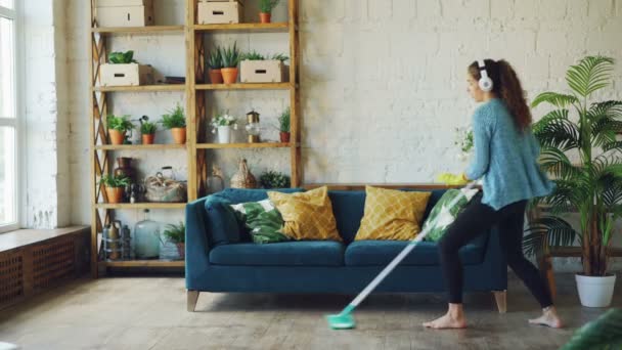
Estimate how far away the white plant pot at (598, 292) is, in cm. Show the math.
Edge pixels: (575, 280), (616, 280)
Real size ≈ 25.0 cm
Size in the image = 616 - 575 = 41 px
Focal length ≈ 740 px
Depth = focal length * real size / size in the image = 740 * 25.0 / 41 = 451.2 cm
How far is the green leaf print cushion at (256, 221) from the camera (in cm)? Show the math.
Edge pixels: (230, 205), (288, 239)
Real size ≈ 43.4 cm
Size in the image = sqrt((288 - 230)^2 + (239 - 205)^2) = 67 px
Depth = focal length * real size / size in the image = 740 * 43.4 / 67 = 479.3 cm
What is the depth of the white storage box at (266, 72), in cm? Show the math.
Edge pixels: (239, 71), (287, 70)
Real size ≈ 36.3 cm
Size in the image = sqrt((287 - 239)^2 + (71 - 70)^2) = 48 px
Depth = focal length * real size / size in the image = 740 * 36.3 / 48 = 559.6 cm
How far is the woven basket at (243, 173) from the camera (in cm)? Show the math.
Edge pixels: (244, 158), (244, 188)
Real size ≈ 23.4 cm
Size in the image = 188 - 158 = 30 px
Depth = focal length * real size / size in the image = 740 * 23.4 / 30 = 577.2 cm
